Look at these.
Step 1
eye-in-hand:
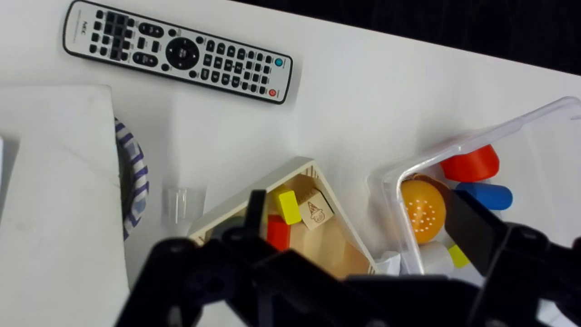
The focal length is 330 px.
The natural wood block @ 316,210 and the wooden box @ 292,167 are 5.0 centimetres apart.
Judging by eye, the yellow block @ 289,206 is 30.8 centimetres from the camera.
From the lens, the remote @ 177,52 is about 31.7 centimetres away.
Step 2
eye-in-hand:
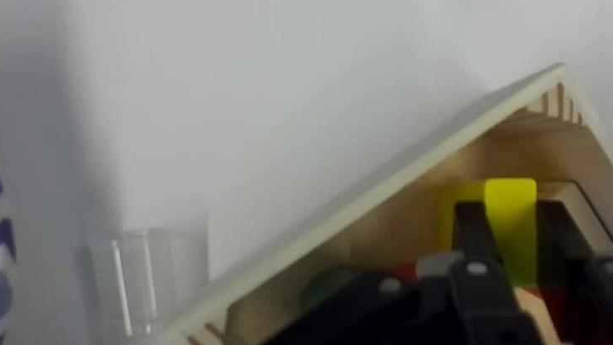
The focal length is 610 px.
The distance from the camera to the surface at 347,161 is 23.0 centimetres.
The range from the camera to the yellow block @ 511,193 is 16.1 centimetres.
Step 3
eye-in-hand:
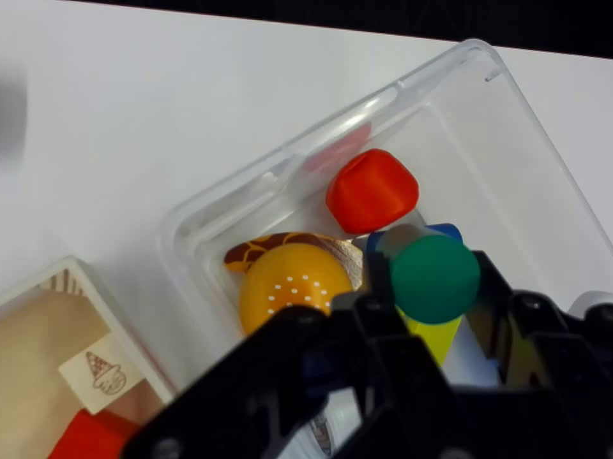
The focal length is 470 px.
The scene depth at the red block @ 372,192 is 28.8 centimetres.
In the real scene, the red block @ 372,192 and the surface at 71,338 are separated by 19.1 centimetres, point to point.
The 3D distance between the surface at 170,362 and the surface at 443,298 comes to 19.0 centimetres.
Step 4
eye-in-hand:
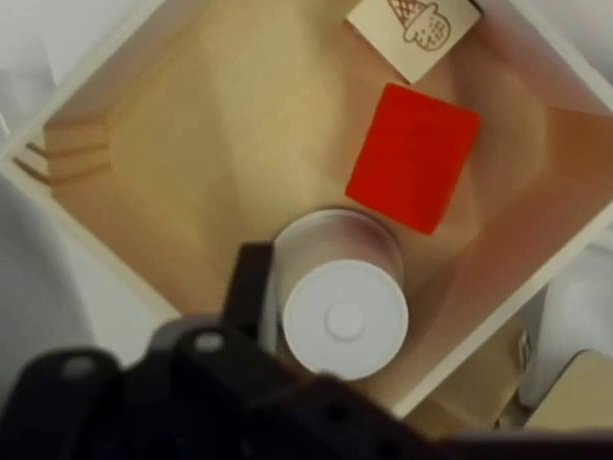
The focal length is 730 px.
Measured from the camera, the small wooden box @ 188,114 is 25.6 centimetres away.
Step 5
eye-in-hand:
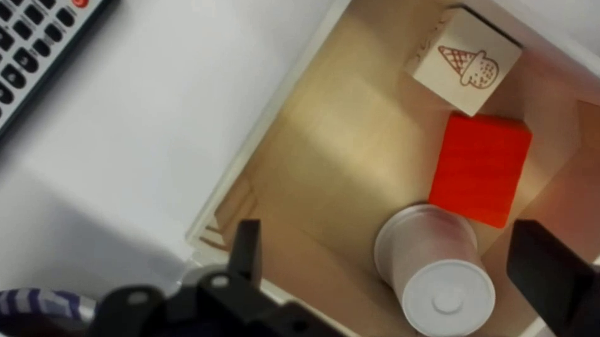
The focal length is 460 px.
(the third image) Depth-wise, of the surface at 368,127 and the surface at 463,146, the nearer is the surface at 368,127.
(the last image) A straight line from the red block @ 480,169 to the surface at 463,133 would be 1.8 centimetres long.
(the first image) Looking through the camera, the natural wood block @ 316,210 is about 34.2 centimetres away.
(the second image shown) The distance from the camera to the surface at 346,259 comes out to 22.4 centimetres.
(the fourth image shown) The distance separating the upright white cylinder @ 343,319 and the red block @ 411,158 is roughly 5.5 centimetres.
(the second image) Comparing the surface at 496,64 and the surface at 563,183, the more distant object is the surface at 496,64.
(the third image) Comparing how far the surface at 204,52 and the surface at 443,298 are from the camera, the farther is the surface at 204,52.
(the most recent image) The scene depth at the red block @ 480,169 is 20.2 centimetres.
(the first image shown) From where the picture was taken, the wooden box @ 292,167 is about 33.6 centimetres away.
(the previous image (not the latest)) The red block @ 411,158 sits 23.0 centimetres from the camera.
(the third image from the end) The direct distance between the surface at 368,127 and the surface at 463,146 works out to 10.5 centimetres.
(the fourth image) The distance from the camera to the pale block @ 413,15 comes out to 22.0 centimetres.
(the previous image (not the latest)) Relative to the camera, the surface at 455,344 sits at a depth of 21.3 centimetres.
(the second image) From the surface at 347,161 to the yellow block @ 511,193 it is 8.0 centimetres.
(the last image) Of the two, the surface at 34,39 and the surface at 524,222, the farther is the surface at 34,39.
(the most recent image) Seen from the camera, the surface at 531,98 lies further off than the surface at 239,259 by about 8.4 centimetres.
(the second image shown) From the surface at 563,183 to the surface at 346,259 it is 8.2 centimetres.
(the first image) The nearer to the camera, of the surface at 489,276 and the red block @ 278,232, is the surface at 489,276.
